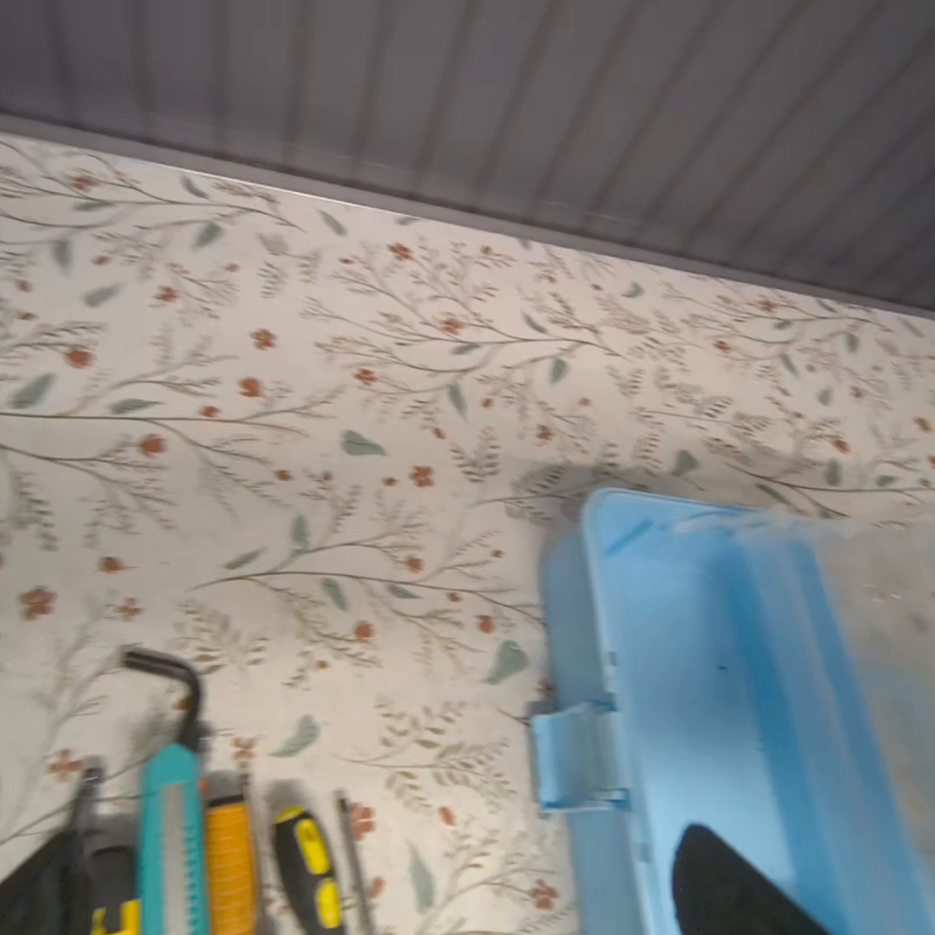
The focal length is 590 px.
- After a vertical cut through the gripper's center, which piece, right or left, should I keep to get rid of the tools seen at 176,874?
= right
- If this photo were cut into a left photo and a right photo, which one, left or right, would the box seen at 676,655 mostly be missing from?
= left
- To close the sideways distance to the tools seen at 176,874, should the arm shift right or left as seen by the wrist camera?
= left
- Should a rope on the box seen at 676,655 be pulled rightwards to centre it in the frame?
= no
